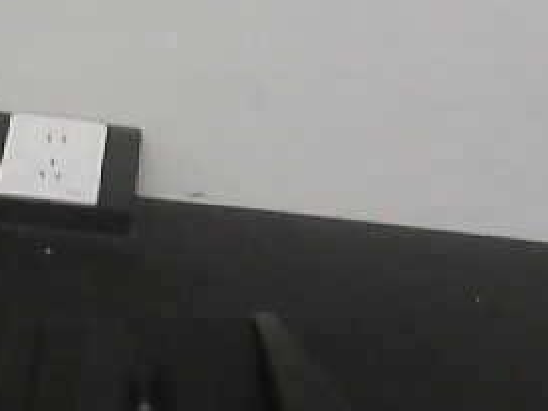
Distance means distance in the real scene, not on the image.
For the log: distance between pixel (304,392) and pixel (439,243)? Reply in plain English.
The distance from pixel (304,392) to pixel (439,243) is 83.6 centimeters.
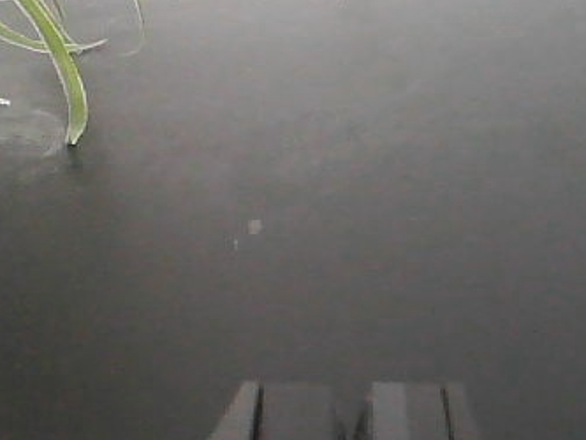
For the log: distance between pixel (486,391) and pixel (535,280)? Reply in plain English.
The distance from pixel (486,391) to pixel (535,280) is 7.9 centimeters.
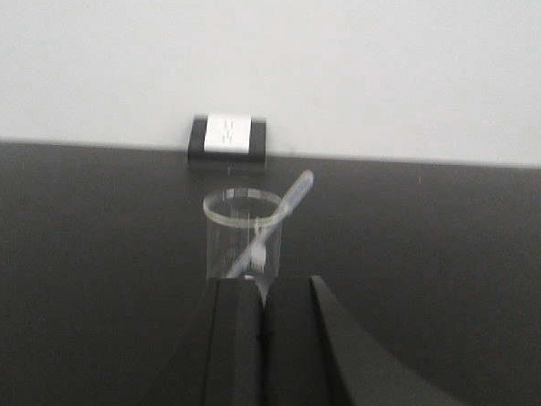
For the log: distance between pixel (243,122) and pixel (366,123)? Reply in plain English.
The distance from pixel (243,122) to pixel (366,123) is 25.4 centimeters.
